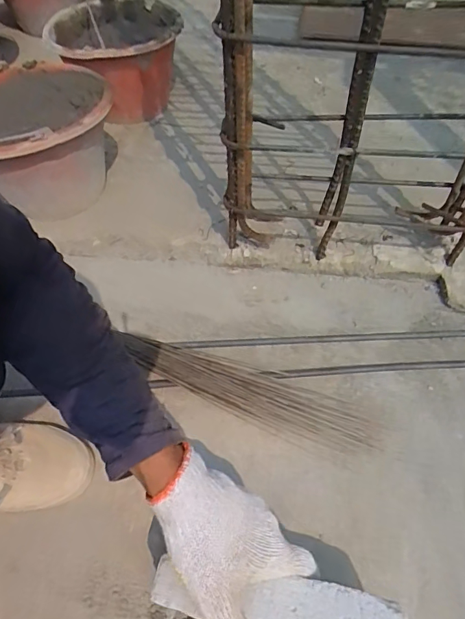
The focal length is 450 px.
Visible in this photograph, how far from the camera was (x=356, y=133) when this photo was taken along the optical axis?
51.1 cm

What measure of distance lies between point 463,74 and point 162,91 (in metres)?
0.644

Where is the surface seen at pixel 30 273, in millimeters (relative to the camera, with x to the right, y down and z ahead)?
(-146, -26, 326)

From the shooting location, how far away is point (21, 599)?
437 millimetres

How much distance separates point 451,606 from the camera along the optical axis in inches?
16.70

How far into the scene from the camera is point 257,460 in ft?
1.691

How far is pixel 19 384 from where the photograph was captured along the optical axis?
55.5 cm

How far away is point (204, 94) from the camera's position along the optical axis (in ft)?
3.353

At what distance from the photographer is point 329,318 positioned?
0.624 m

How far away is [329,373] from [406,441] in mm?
117

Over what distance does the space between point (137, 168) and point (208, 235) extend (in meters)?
0.242

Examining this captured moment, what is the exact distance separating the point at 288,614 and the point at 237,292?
41.3 cm

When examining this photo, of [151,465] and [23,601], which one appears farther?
[23,601]

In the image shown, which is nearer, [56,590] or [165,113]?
[56,590]

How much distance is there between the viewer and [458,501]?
477 mm

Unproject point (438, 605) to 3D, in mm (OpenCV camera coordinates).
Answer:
(196, 281, 425)

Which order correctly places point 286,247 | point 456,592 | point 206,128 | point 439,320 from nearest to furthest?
point 456,592, point 439,320, point 286,247, point 206,128

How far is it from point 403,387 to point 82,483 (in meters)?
0.389

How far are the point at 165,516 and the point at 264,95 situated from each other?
0.904 metres

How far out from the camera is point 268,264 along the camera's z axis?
26.90 inches

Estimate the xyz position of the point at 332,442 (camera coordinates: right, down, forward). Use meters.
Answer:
(0.115, 0.153, 0.518)

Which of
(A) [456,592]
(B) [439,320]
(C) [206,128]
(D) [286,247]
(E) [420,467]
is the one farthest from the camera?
(C) [206,128]

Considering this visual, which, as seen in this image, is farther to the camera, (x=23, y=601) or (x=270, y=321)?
(x=270, y=321)
